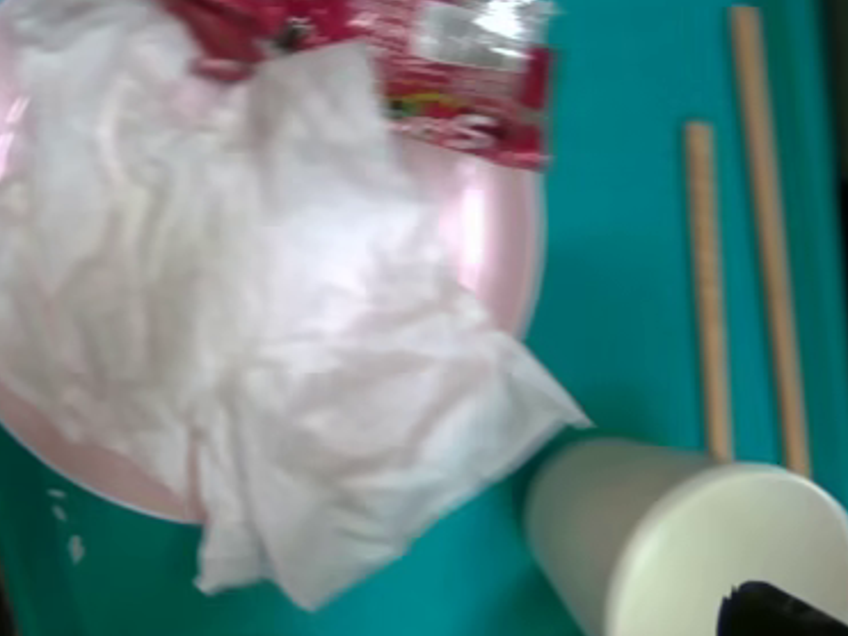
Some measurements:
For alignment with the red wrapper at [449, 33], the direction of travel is right.
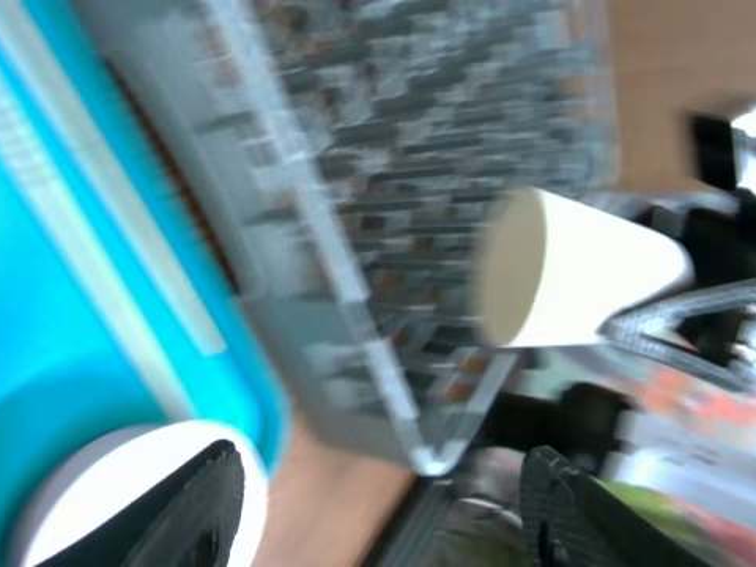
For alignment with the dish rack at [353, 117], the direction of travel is left.
